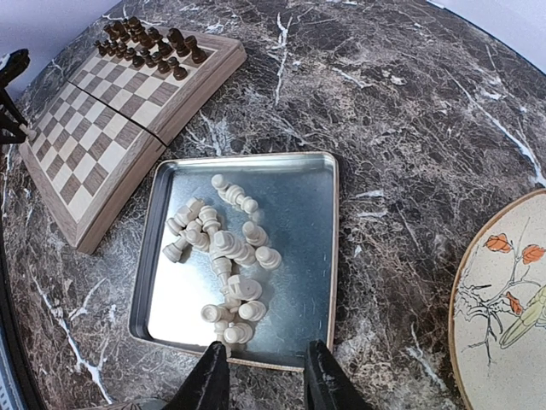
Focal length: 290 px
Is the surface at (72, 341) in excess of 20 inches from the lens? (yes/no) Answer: No
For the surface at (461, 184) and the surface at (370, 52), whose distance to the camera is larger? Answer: surface at (370, 52)
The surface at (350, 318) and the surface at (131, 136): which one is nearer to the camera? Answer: surface at (350, 318)
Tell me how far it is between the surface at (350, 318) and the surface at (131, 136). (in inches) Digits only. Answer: 10.5
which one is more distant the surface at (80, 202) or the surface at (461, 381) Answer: surface at (80, 202)
